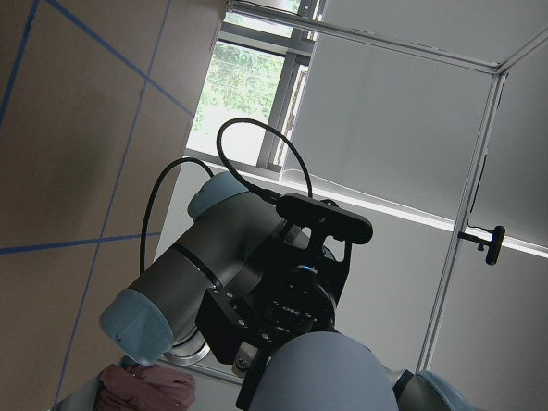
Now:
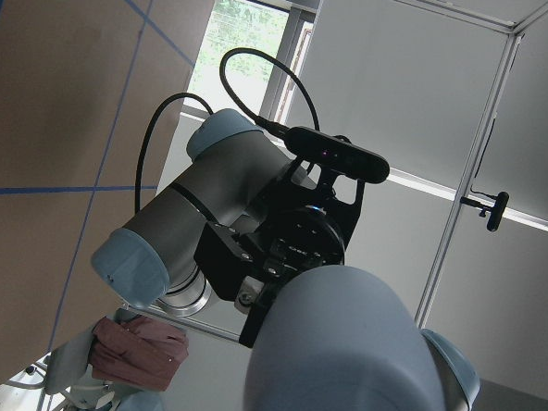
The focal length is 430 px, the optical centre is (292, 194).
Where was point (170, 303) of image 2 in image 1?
[175, 353]
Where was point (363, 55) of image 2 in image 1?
[357, 94]
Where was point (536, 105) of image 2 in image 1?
[529, 135]
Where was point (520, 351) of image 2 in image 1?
[533, 383]
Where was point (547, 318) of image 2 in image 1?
out of view
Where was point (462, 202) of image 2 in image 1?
[460, 237]
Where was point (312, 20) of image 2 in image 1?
[307, 63]
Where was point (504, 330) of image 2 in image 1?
[515, 362]
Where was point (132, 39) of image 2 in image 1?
[134, 98]
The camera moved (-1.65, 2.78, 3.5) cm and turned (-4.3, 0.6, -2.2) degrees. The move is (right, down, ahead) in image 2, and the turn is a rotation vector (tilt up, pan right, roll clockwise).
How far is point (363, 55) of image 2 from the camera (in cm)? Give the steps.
Match in image 1: (357, 94)
Lens distortion: small
With the camera's turn undone = (357, 94) rotated by (4.3, -0.6, 2.2) degrees = (358, 62)
Shift in y = 62 - 55 = 7 px, too small to triangulate
Depth: about 229.8 cm
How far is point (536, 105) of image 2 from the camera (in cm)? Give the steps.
Match in image 1: (529, 135)
Lens distortion: small
With the camera's turn undone = (529, 135) rotated by (4.3, -0.6, 2.2) degrees = (529, 111)
Shift in x = 529 - 536 = -7 px, too small to triangulate
Depth: about 229.4 cm
